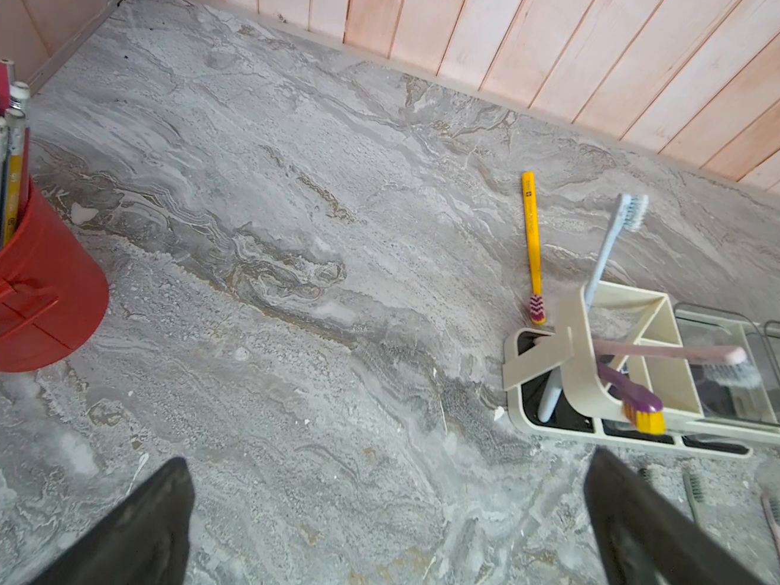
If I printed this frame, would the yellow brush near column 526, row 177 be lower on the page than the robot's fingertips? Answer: nope
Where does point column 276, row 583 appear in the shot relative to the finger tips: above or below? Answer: below
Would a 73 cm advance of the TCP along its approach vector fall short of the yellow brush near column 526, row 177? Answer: nope
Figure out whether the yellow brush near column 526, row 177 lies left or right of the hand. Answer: right
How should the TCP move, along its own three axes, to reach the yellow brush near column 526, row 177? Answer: right: 16.0 cm, then down: 5.6 cm, then forward: 38.0 cm
